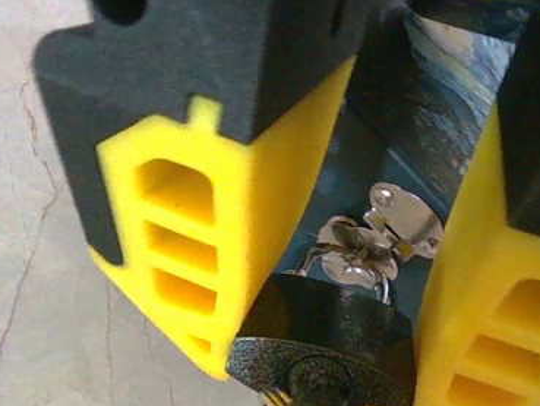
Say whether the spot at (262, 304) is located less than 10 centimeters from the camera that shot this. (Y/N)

Y

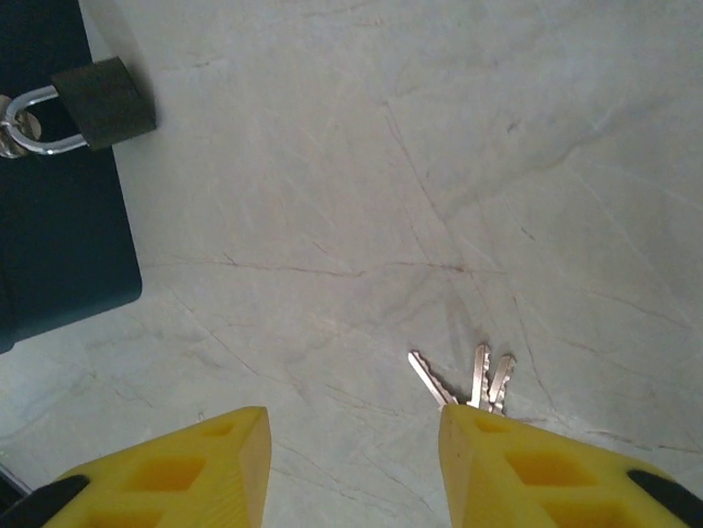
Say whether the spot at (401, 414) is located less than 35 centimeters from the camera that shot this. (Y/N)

Y

